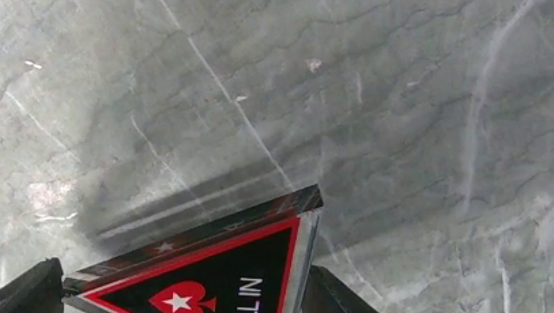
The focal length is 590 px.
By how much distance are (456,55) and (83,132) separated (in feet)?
0.28

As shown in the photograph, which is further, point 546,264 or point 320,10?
point 546,264

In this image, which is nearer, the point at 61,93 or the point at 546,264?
the point at 61,93

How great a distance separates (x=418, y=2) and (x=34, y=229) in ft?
0.36

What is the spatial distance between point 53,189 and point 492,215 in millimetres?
111

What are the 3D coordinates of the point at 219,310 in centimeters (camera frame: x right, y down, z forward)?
(-1.5, 3.9, 14.8)

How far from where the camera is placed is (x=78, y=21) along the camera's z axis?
12.6 centimetres

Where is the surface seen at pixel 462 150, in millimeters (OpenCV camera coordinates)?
(43, -1, 144)

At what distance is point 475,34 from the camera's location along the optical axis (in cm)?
13.1

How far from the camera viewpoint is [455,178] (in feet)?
0.49

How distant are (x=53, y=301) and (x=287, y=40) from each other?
7.8 cm

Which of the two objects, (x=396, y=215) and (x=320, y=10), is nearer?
(x=320, y=10)

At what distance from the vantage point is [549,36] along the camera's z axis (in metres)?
0.13

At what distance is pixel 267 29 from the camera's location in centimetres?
12.8

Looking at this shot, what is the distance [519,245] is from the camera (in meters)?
0.16

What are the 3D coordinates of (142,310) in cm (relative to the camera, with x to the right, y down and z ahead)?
(-3.5, 4.0, 14.6)

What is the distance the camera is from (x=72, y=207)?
0.15 m

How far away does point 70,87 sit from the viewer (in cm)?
13.3

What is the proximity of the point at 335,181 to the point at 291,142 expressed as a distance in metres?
0.01

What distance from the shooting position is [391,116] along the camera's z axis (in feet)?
0.46

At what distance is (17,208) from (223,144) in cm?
5.9
